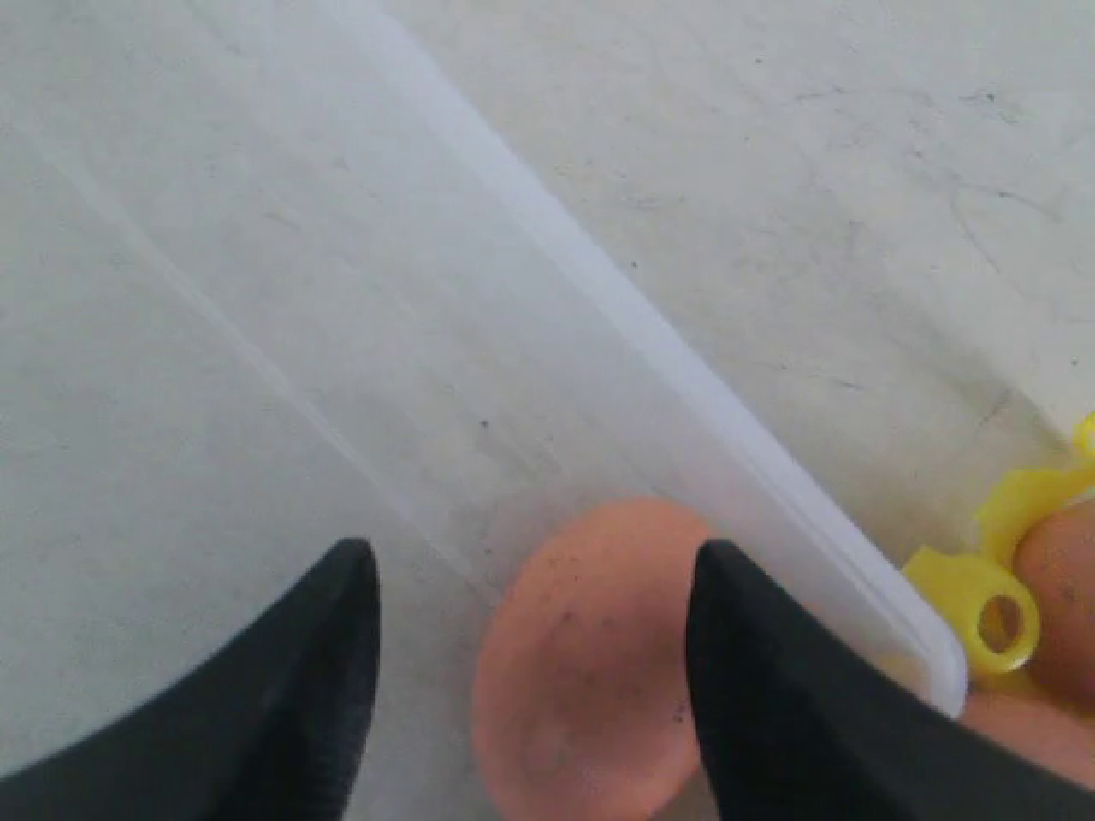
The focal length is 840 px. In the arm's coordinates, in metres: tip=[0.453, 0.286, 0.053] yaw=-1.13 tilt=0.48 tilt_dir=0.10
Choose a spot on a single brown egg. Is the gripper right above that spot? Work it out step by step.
Single brown egg: pixel (582, 686)
Where the gripper would land: (522, 582)
Gap right in the image ≈ 0.008 m
Gap up in the image ≈ -0.014 m
Image right, in the arm's axes = (cos(yaw), sin(yaw)) = (cos(-1.13), sin(-1.13)) = (0.427, -0.904)
Image up, in the arm's axes = (-sin(yaw), cos(yaw)) = (0.904, 0.427)
Move = gap right × image right + gap up × image up = 0.008 × (0.427, -0.904) + (-0.014) × (0.904, 0.427) = (-0.009, -0.013) m
Target = tip + move = (0.453, 0.286) + (-0.009, -0.013) = (0.444, 0.273) m
Distance to move = √((-0.009)² + (-0.013)²) = 0.016 m
Lined up (within 0.02 m)? 0.016 < 0.02, so yes
